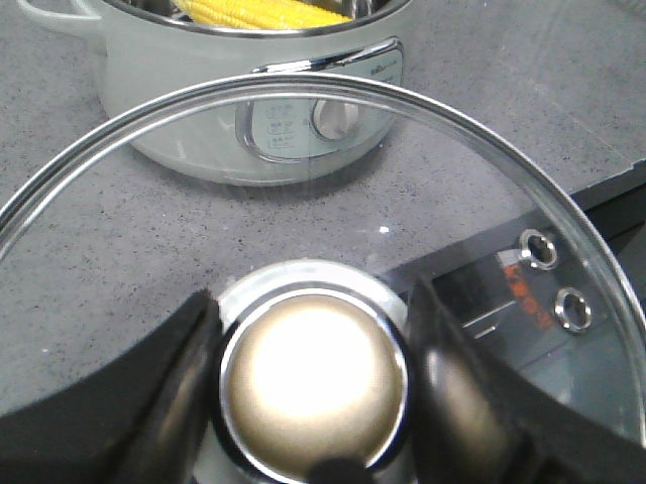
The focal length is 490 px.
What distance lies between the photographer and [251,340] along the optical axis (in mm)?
109

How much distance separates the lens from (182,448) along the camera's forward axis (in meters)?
0.091

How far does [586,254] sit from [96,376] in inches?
6.06

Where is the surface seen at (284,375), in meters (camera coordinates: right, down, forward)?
(-0.008, 0.033, 0.105)

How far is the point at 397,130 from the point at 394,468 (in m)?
0.368

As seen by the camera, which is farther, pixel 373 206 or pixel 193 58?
pixel 373 206

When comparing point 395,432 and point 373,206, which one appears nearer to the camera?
point 395,432

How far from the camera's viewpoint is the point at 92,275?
12.61 inches

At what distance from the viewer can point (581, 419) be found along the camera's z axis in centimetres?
7.3

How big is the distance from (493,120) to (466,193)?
10.4 centimetres

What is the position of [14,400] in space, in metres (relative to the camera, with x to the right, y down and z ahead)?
(-0.165, 0.097, 0.265)

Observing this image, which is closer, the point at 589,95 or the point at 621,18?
the point at 589,95

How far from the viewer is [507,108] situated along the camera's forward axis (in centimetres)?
47.8

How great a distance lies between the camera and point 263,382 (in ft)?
0.343

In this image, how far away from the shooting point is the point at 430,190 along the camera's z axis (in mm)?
399

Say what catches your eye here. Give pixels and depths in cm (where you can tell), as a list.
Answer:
- yellow corn (264, 13)
- glass lid (454, 182)
- pot (183, 112): 16.3 cm

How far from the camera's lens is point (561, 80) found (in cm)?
51.8

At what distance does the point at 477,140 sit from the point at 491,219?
22.6cm
